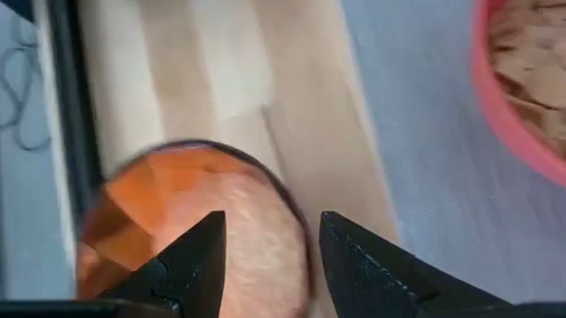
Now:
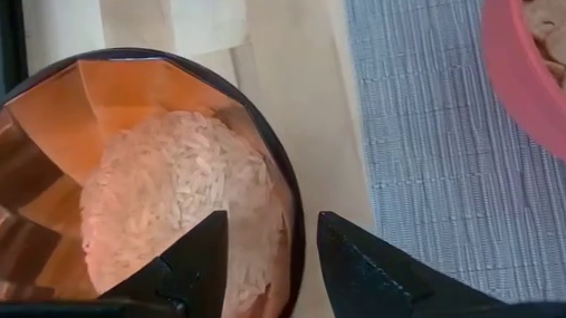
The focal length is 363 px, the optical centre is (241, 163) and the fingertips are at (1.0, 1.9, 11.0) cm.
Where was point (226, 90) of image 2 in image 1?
[251, 162]
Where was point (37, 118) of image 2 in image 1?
[122, 192]
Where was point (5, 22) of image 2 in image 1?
[82, 111]
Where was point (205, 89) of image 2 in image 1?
[237, 162]
